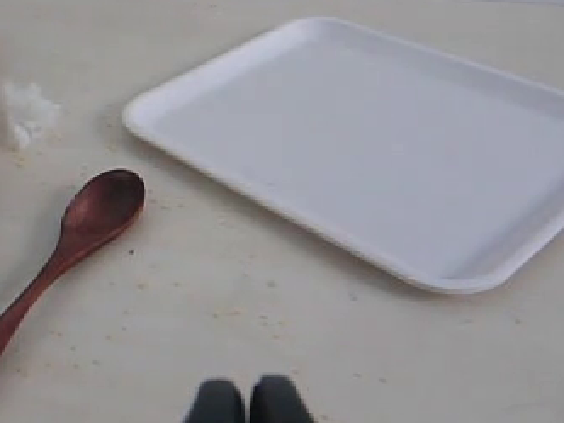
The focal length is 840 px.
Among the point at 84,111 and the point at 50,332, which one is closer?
the point at 50,332

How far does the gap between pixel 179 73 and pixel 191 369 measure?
0.272 meters

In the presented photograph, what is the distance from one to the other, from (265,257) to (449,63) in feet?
0.710

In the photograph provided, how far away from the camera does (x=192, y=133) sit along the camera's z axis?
504 mm

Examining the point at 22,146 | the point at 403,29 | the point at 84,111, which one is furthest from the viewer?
the point at 403,29

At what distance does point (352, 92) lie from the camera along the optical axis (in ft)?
1.762

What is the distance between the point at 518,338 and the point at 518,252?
4.8cm

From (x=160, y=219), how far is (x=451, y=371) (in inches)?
6.79

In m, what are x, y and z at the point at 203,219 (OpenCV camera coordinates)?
(-0.042, 0.004, 0.438)

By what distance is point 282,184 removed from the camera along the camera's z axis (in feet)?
1.504

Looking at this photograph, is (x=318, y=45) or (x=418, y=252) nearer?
(x=418, y=252)

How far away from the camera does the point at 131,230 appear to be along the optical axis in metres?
0.433

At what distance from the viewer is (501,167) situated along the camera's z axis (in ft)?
1.527

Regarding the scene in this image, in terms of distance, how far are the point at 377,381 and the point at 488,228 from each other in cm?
11.7

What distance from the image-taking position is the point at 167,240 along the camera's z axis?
42.6 centimetres

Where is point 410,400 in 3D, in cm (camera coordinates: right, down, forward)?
(5.1, 7.6, 33.8)

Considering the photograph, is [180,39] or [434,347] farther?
[180,39]

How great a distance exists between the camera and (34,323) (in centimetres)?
38.1

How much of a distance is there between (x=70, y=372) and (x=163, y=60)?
292 millimetres

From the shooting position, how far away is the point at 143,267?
1.340ft

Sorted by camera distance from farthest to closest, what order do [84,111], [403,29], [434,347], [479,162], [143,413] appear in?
[403,29], [84,111], [479,162], [434,347], [143,413]

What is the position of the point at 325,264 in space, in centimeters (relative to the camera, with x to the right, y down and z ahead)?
(2.1, 2.6, 40.6)

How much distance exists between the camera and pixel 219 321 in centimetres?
37.7
